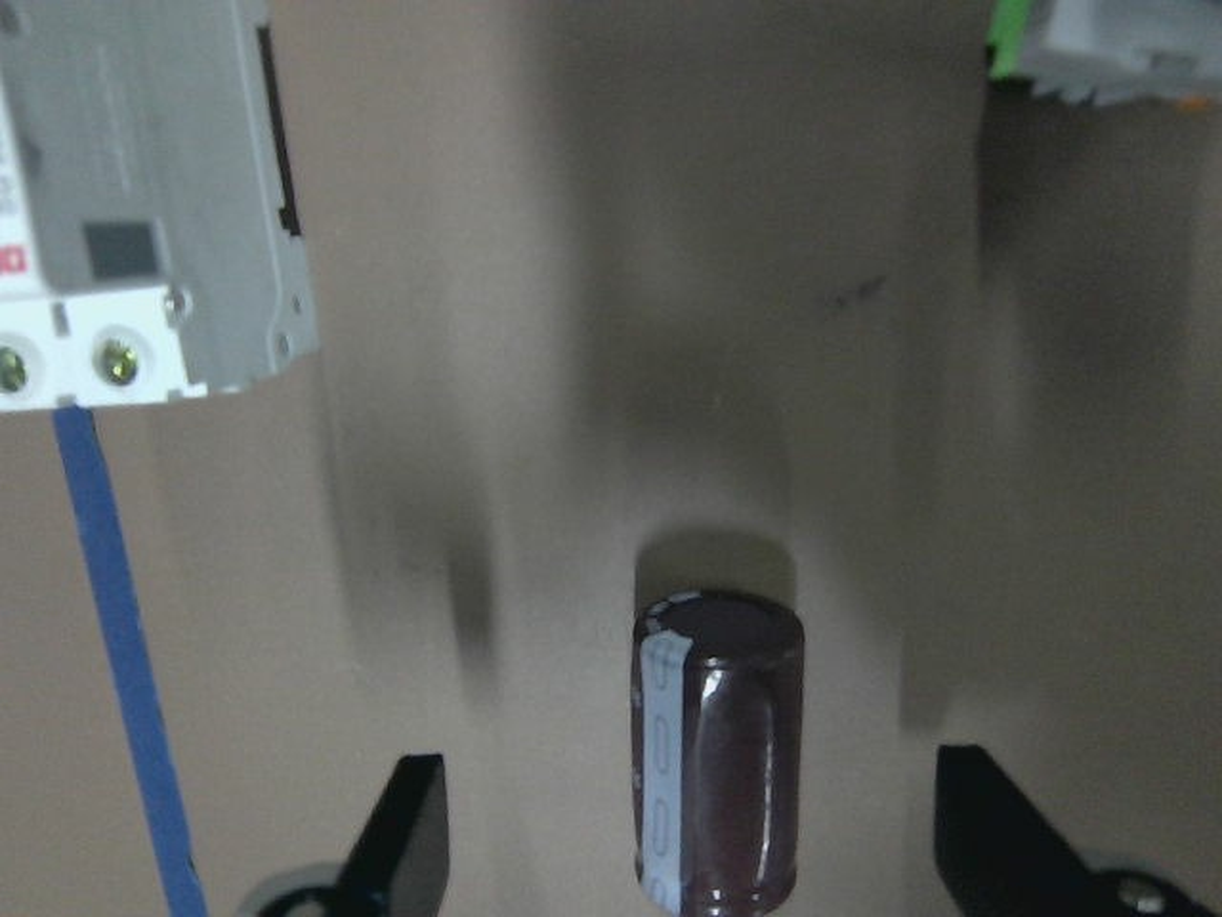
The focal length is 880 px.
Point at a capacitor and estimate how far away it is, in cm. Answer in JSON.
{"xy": [718, 658], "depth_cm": 14.5}
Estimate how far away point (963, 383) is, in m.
0.153
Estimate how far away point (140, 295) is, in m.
0.121
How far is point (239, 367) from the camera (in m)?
0.137
